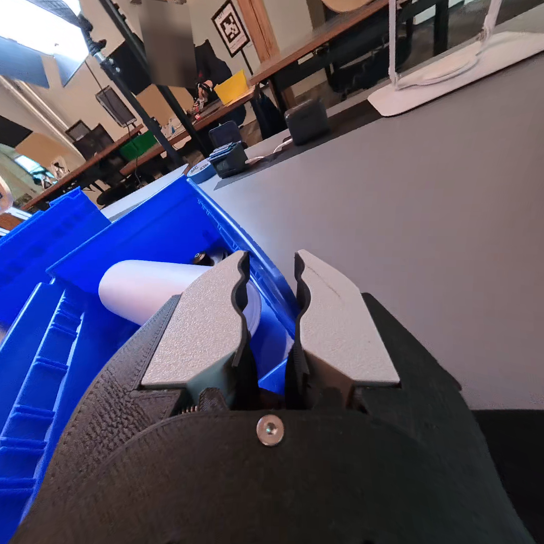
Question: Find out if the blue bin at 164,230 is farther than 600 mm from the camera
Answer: no

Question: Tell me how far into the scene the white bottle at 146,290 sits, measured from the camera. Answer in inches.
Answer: 8.6

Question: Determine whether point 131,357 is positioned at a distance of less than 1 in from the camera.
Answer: no

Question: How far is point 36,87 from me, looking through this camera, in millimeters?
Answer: 3954

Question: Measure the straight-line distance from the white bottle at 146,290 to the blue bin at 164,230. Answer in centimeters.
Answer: 13.1

